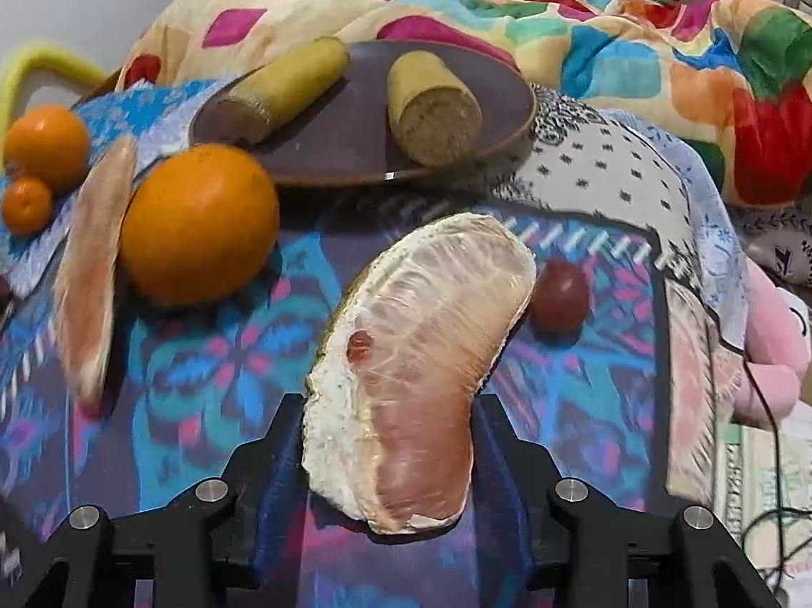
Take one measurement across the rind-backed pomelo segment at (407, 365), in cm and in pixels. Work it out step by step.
Actual size ≈ 4.3 cm
Opposite edges: (325, 340), (479, 388)
Apparent size = √((479 − 325)² + (388 − 340)²) = 161 px
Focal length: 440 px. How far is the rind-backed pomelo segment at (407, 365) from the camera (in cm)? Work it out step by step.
Depth = focal length × actual size ÷ apparent size = 440 × 4.3 ÷ 161 = 11.8 cm
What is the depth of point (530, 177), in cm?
19.3
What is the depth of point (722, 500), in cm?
23.2
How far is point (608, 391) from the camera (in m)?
0.124
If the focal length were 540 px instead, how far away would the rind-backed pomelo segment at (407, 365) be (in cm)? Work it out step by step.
Depth = focal length × actual size ÷ apparent size = 540 × 4.3 ÷ 161 = 14.4 cm
